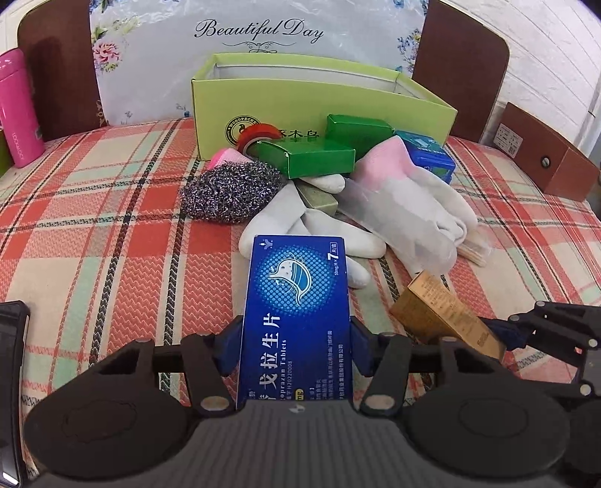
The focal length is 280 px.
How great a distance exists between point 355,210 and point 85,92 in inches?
16.53

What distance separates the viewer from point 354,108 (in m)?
0.234

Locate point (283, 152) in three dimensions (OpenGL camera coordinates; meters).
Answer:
(-0.009, 0.072, -0.189)

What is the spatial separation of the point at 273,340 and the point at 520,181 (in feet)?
1.609

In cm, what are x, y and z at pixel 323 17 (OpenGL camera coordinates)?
(3.6, 31.5, -27.0)

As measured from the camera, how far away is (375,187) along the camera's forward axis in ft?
0.711

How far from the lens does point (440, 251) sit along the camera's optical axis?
17.9cm

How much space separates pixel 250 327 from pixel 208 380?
59 millimetres

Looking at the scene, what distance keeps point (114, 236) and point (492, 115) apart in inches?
25.89

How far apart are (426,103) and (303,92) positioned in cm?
12.8

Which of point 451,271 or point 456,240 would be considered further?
point 451,271

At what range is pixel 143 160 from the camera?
0.254 m

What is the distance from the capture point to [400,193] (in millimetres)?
209

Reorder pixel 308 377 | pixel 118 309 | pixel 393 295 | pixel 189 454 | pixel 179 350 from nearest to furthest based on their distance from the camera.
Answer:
pixel 189 454, pixel 179 350, pixel 308 377, pixel 118 309, pixel 393 295

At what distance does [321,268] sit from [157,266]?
0.375 feet

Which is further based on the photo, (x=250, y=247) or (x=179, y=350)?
(x=250, y=247)

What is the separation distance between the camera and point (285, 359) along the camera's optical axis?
122 mm

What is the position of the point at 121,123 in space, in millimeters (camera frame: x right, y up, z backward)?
(-271, 202, -334)

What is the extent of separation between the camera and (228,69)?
310 millimetres

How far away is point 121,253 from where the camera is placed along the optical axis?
179 millimetres

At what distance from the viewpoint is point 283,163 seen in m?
0.194

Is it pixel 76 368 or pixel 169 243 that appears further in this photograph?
pixel 169 243

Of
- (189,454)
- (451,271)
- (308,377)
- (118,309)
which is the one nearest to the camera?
(189,454)
